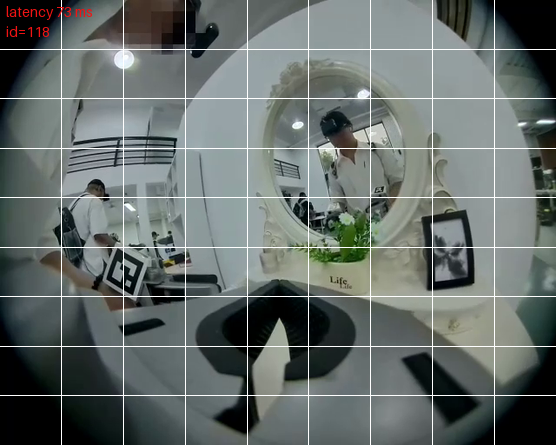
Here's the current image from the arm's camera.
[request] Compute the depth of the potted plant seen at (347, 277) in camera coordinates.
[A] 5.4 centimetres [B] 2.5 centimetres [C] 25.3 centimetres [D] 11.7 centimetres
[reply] C
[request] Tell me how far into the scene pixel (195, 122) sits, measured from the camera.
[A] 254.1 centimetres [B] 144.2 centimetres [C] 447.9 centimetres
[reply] B
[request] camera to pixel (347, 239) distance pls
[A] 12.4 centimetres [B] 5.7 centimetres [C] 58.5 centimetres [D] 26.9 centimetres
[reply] D
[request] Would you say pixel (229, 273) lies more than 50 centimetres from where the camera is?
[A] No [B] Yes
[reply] B
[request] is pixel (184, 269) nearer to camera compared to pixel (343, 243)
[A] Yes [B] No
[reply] B
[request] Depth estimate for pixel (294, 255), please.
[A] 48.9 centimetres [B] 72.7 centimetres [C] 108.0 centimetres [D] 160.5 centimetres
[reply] A
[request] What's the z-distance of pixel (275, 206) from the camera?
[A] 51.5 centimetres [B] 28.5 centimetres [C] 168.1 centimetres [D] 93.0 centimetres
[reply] A
